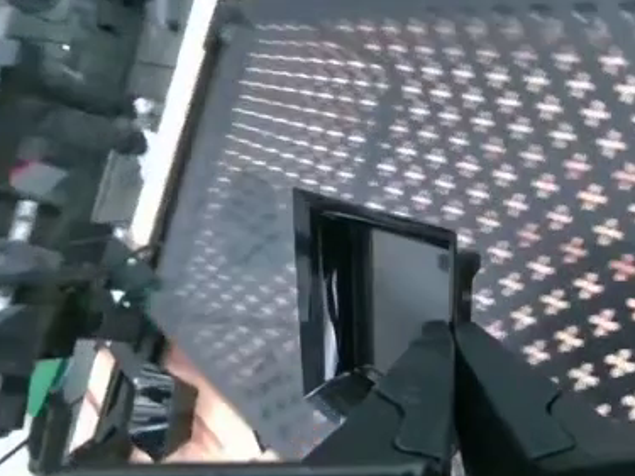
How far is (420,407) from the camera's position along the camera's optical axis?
0.07m

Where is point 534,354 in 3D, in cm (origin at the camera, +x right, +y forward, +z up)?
(6.2, 15.0, -3.4)

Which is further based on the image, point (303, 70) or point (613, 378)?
point (303, 70)

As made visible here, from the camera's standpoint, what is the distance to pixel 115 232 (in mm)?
793

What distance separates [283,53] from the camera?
0.986ft

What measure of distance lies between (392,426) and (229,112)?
30.2 centimetres

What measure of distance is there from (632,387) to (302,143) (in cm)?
19.1

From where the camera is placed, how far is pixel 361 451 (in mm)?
59

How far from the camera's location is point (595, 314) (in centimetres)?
13.7

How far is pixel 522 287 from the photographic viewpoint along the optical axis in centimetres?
15.7

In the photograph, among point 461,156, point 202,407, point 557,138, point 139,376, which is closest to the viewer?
point 557,138

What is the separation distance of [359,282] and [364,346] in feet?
0.06

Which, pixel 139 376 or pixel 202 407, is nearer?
pixel 202 407

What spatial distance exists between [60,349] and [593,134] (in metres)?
0.60

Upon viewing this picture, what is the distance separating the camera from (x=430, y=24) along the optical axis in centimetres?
21.0

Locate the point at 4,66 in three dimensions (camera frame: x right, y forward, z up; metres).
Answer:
(-0.516, 1.009, 0.285)

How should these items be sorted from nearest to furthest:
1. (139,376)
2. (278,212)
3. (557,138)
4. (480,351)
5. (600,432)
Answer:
(600,432) → (480,351) → (557,138) → (278,212) → (139,376)

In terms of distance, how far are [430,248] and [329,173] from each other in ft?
0.46

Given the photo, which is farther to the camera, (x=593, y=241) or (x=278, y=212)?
(x=278, y=212)

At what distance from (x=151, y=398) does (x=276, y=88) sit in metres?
0.42

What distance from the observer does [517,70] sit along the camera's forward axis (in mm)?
174

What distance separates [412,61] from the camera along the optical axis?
0.710 ft

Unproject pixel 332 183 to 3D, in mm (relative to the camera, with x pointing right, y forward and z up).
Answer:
(8, 250, 24)
